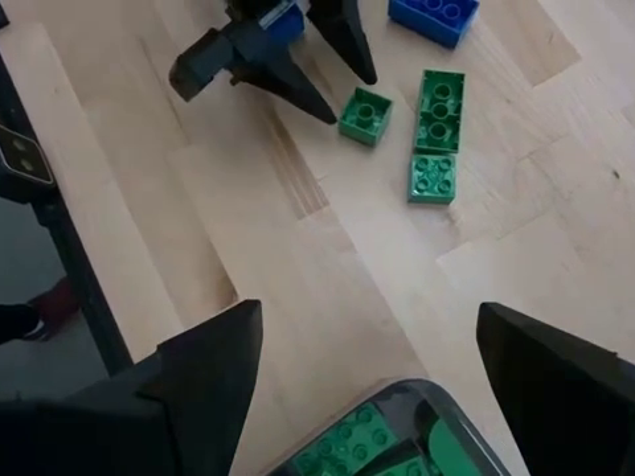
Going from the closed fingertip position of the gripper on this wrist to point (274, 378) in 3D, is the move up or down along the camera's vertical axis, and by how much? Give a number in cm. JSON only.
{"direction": "down", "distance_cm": 8.2}

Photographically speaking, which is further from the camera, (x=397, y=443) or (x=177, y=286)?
(x=177, y=286)

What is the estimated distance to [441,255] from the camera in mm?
313

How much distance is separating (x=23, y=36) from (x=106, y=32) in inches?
2.97

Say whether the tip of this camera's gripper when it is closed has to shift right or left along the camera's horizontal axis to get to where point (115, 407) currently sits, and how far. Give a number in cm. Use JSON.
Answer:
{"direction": "left", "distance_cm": 4.1}

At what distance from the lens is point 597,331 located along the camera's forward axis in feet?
0.960

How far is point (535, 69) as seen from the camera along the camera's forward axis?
33.5cm

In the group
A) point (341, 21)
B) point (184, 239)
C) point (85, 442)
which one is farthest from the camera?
point (184, 239)

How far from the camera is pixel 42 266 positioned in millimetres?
1186

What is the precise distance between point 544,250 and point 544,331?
0.833 feet

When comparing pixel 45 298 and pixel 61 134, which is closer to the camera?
pixel 61 134

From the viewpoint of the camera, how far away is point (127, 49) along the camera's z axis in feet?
1.215

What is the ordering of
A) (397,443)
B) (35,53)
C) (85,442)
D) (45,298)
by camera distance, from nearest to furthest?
(85,442) < (397,443) < (35,53) < (45,298)

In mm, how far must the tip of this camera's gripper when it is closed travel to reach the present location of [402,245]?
215

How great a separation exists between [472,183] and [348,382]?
0.175m

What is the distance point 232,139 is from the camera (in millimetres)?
346

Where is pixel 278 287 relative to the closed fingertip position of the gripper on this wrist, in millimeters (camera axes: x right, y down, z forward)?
(-44, 18, 211)

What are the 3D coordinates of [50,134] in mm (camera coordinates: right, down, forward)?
(-221, -86, 361)

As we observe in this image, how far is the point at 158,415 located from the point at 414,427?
23.1cm

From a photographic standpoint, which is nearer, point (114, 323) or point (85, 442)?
point (85, 442)

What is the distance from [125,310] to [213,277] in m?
0.071

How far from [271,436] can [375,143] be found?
8.94 inches

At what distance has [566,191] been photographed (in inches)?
12.36

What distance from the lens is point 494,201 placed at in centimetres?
31.7

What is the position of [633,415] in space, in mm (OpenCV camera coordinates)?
(44, 25, 57)

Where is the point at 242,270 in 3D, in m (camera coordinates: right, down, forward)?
(-0.056, 0.024, 0.324)

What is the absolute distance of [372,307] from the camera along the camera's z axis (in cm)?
31.0
